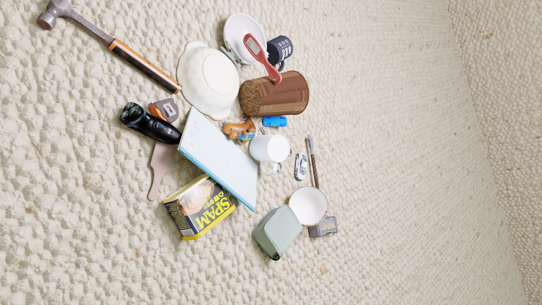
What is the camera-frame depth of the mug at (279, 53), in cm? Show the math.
Edges: (280, 35), (280, 72)
Actual size across the view ≈ 11.4 cm
Apparent size = 72 - 35 = 37 px
Focal length ≈ 390 px
Depth = focal length * actual size / apparent size = 390 * 11.4 / 37 = 120.2 cm
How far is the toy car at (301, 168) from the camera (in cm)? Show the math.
Edges: (302, 153), (299, 181)
Actual size across the view ≈ 8.8 cm
Apparent size = sqrt((302 - 299)^2 + (181 - 153)^2) = 28 px
Depth = focal length * actual size / apparent size = 390 * 8.8 / 28 = 122.6 cm
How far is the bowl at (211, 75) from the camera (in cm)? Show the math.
Edges: (176, 65), (237, 95)
Actual size across the view ≈ 17.5 cm
Apparent size = sqrt((237 - 176)^2 + (95 - 65)^2) = 68 px
Depth = focal length * actual size / apparent size = 390 * 17.5 / 68 = 100.4 cm
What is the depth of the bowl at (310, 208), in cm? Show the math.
Edges: (297, 188), (320, 222)
Actual size across the view ≈ 11.9 cm
Apparent size = sqrt((320 - 297)^2 + (222 - 188)^2) = 41 px
Depth = focal length * actual size / apparent size = 390 * 11.9 / 41 = 113.2 cm
